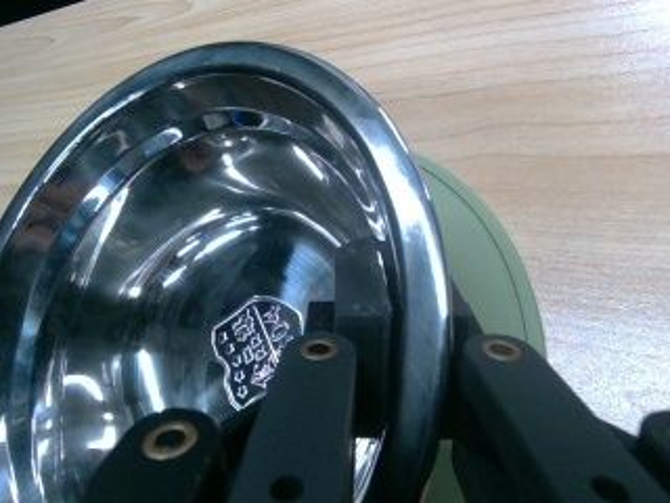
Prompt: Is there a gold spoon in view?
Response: No

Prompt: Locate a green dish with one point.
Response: column 486, row 260

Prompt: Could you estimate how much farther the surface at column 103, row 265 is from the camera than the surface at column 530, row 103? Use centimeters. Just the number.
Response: 3.2

